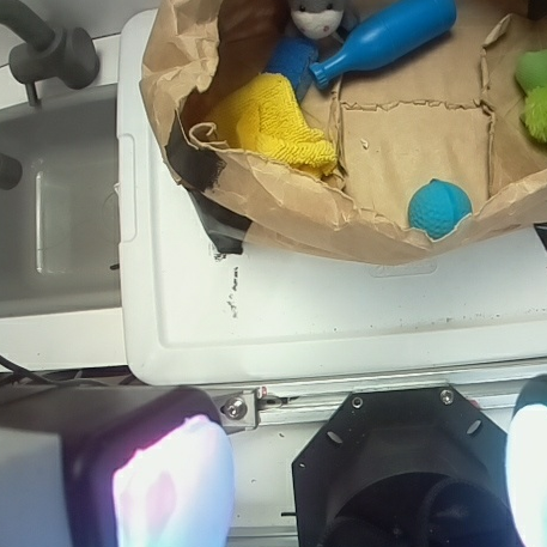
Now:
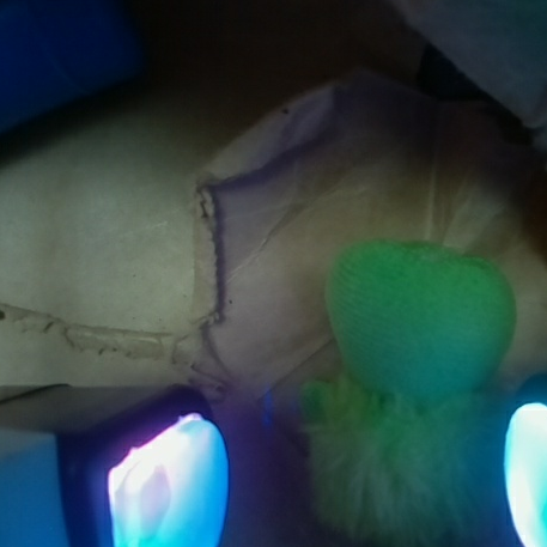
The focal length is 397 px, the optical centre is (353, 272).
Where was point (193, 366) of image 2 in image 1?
[482, 108]
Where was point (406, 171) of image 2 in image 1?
[531, 41]
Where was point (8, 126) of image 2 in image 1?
[418, 50]
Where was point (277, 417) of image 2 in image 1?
[511, 120]
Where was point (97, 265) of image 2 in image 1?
[448, 84]
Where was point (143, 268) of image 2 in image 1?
[461, 83]
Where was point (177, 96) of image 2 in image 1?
[459, 35]
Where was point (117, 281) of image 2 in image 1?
[455, 88]
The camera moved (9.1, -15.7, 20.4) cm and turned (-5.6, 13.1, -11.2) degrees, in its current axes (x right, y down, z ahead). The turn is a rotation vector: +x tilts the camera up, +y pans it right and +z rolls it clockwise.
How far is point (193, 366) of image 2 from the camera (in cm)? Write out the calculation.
Same point in image 1: (482, 108)
Lens distortion: small
With the camera's turn undone = (482, 108) rotated by (5.6, -13.1, 11.2) degrees = (423, 91)
Parallax in y = 91 - 366 = -275 px
Pixels from centre = 91 - 272 = -181 px
Depth = (focal length * move down - pixels from centre * move ahead) / parallax = (397 * (-15.7) - (-181) * 20.4) / (-275) = (-6232.9 - (-3692.4)) / (-275) = -2540.5 / (-275) = 9.2 cm
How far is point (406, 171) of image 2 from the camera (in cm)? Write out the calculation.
Same point in image 1: (531, 41)
Lens distortion: too large to triangulate
Estimated depth: about 9.5 cm
